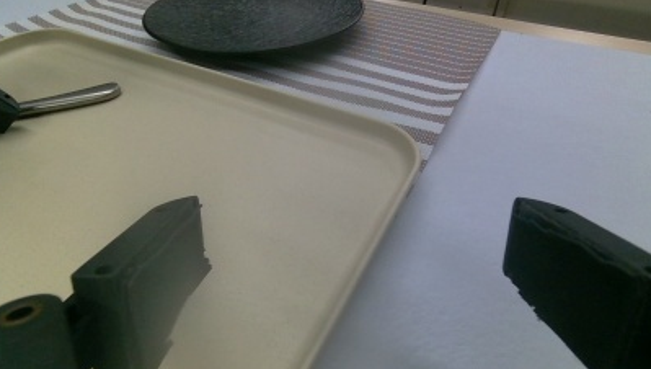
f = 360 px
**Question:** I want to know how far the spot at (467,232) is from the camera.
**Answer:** 17.6 cm

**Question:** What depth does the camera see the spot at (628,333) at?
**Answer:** 6.4 cm

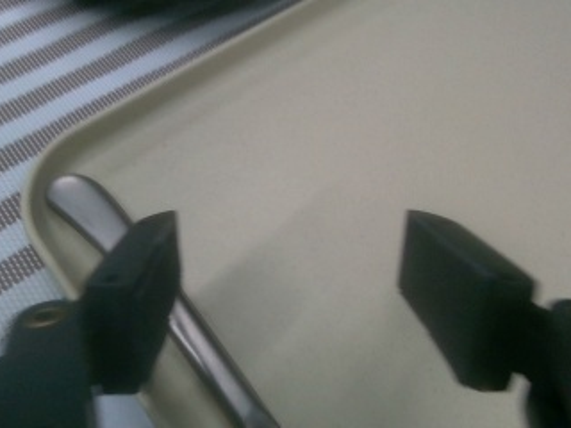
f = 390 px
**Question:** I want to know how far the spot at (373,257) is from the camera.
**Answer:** 15.1 cm

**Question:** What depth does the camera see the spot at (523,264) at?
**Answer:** 15.9 cm

